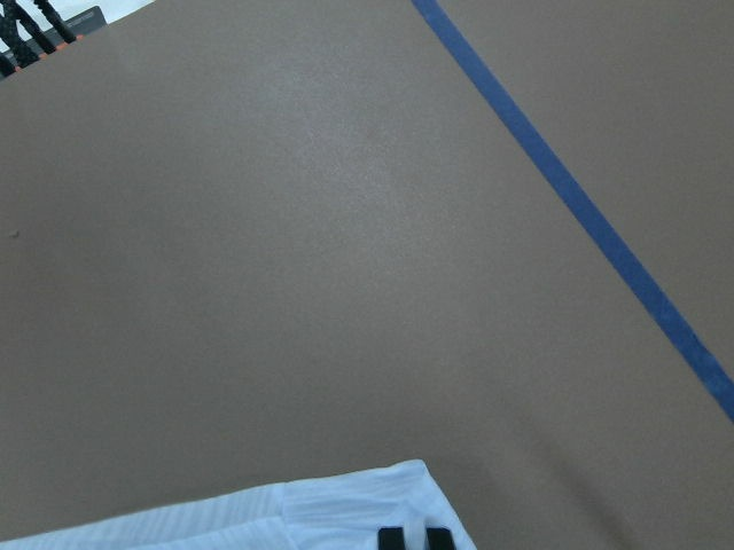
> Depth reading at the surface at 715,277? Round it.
Depth: 21 cm.
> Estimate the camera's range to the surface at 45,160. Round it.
Somewhere near 24 cm.
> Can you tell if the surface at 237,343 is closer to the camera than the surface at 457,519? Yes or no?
no
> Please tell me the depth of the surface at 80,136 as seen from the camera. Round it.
25 cm.
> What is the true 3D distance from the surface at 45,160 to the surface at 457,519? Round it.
It comes to 23 cm.
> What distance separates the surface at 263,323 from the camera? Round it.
It's roughly 22 cm from the lens.
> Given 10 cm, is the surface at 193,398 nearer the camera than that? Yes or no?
no
